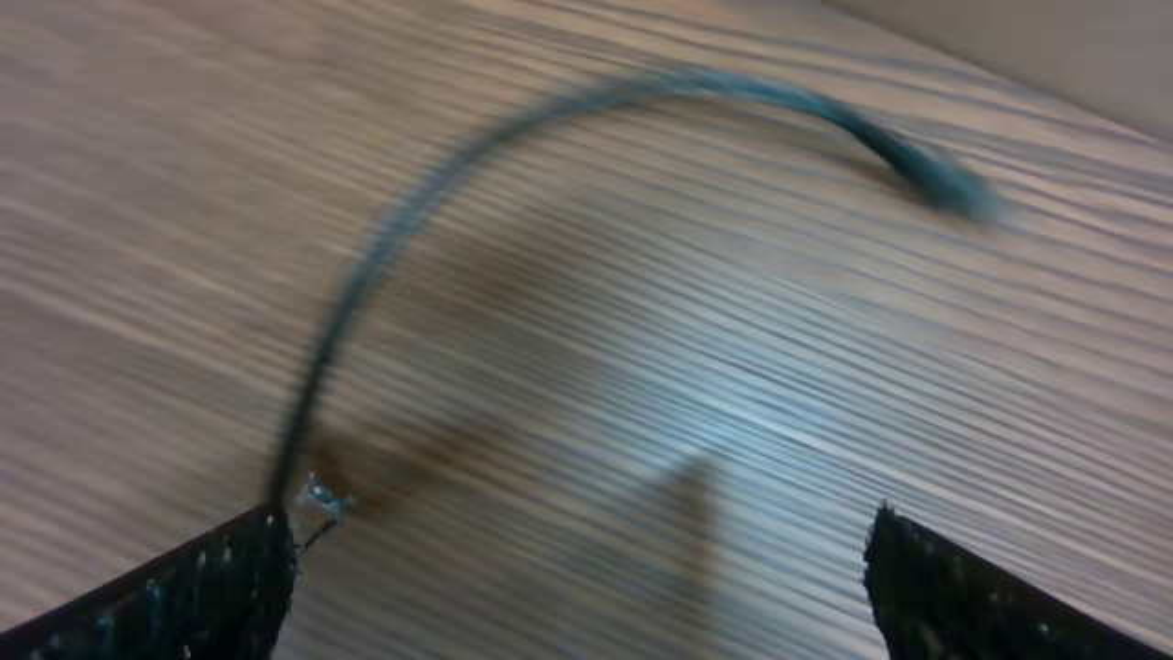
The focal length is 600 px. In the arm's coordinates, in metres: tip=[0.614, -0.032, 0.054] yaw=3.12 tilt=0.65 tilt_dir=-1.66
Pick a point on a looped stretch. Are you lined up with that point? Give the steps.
Looped stretch: at (946, 184)
Spot straight below the gripper: (572, 506)
Gap right in the image ≈ 0.107 m
Gap up in the image ≈ 0.089 m
Image right, in the arm's axes = (cos(yaw), sin(yaw)) = (cos(3.12), sin(3.12)) = (-1.000, 0.022)
Image up, in the arm's axes = (-sin(yaw), cos(yaw)) = (-0.022, -1.000)
Move = gap right · image right + gap up · image up = 0.107 · (-1.000, 0.022) + 0.089 · (-0.022, -1.000) = (-0.109, -0.087) m
Goal = tip + move = (0.614, -0.032) + (-0.109, -0.087) = (0.505, -0.119) m
Distance to move = √((-0.109)² + (-0.087)²) = 0.139 m
Lined up (within 0.02 m)? 0.139 ≥ 0.02, so no
